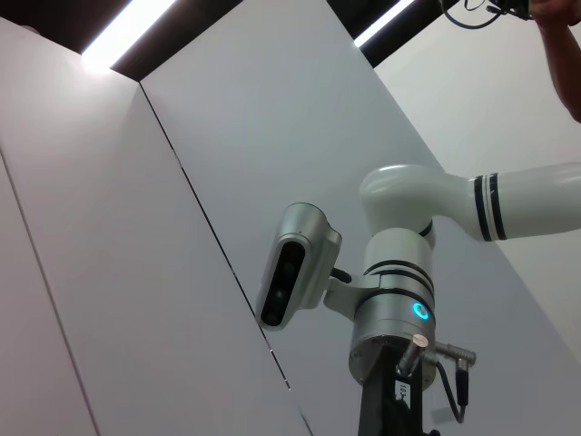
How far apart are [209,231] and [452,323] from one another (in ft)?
1.514

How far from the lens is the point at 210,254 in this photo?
995mm

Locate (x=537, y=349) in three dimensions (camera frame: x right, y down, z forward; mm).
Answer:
(366, 186, 807)

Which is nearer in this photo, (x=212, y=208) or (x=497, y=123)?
(x=212, y=208)

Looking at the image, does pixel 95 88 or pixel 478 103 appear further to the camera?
pixel 478 103

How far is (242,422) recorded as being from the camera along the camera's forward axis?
781 millimetres

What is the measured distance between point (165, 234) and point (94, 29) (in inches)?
106.90

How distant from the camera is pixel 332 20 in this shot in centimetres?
102.0

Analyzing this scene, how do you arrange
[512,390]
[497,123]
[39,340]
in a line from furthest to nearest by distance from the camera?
[497,123] > [512,390] > [39,340]

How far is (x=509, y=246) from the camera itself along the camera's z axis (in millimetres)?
2125

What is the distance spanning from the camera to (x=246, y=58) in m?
1.067

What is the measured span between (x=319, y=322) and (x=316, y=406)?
13.3cm

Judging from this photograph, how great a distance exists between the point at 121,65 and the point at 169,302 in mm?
2869

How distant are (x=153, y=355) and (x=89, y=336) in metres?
0.099

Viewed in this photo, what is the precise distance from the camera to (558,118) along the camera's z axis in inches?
87.63

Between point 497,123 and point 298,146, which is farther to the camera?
point 497,123

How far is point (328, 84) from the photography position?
1.002m

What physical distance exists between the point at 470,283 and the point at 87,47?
2912 millimetres

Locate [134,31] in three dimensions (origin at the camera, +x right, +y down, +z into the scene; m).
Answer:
(-0.822, -1.042, 3.069)

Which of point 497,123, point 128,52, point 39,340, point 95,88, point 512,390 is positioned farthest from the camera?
point 128,52

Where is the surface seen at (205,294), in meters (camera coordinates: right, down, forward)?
(-0.128, 0.121, 0.902)

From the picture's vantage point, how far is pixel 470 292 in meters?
0.856

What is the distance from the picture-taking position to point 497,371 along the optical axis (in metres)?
0.820
